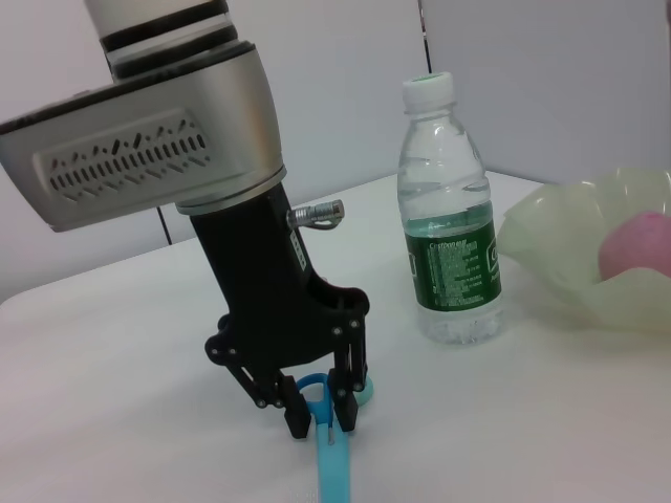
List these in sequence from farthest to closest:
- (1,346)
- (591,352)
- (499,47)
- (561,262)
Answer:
(499,47) → (1,346) → (561,262) → (591,352)

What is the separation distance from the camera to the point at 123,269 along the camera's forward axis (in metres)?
0.752

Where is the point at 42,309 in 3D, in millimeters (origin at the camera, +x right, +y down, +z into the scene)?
(-319, 61, 681)

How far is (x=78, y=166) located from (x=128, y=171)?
2.0 cm

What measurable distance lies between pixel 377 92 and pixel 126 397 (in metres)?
0.558

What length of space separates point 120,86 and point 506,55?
0.569m

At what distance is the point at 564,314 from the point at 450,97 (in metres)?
0.176

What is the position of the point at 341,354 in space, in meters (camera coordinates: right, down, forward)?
(-0.001, 0.053, 0.329)

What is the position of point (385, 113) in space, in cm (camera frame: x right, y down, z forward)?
(5.9, -19.4, 88.4)

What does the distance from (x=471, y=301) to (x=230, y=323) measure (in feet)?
0.567

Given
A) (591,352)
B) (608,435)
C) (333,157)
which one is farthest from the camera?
(333,157)

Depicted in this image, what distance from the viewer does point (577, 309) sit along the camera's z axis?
42.2 cm

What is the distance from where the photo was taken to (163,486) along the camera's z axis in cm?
36.4

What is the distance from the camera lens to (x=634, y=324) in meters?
0.400

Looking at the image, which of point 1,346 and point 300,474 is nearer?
point 300,474

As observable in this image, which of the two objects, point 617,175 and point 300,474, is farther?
point 617,175

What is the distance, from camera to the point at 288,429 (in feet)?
1.280

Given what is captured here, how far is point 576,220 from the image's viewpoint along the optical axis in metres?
0.509

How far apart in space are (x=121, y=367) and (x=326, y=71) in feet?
1.597

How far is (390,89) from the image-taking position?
34.48 inches

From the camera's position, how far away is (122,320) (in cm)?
60.9

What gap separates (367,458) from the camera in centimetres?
35.0

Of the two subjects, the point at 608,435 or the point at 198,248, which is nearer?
the point at 608,435
